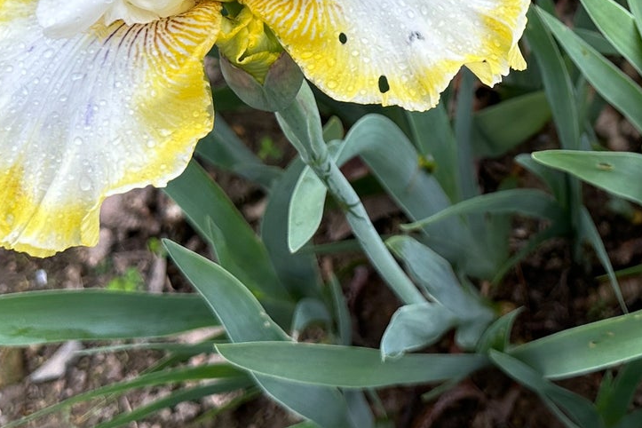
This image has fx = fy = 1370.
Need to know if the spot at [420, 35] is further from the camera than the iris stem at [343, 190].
no
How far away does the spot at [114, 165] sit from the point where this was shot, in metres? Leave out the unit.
0.295
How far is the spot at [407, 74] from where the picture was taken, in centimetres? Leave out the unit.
29.9
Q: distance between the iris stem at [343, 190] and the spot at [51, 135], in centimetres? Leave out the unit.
8.3
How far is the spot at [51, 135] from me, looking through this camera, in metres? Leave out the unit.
0.298
